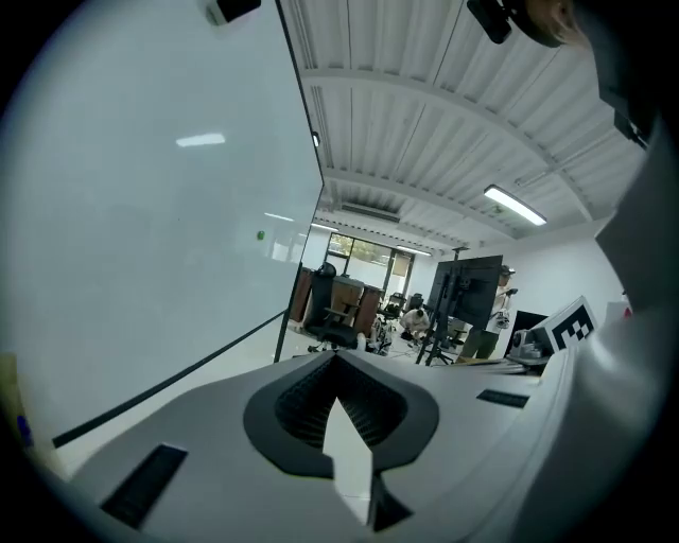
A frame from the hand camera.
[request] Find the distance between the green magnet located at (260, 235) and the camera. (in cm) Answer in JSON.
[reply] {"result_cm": 49}
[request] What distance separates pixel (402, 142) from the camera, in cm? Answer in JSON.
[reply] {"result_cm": 171}
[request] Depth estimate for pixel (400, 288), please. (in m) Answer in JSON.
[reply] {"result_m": 4.42}
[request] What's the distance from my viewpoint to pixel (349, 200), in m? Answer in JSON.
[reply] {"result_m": 3.88}
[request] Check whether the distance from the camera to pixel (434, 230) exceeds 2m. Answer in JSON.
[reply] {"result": true}
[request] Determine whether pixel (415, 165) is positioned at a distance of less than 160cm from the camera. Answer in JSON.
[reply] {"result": false}
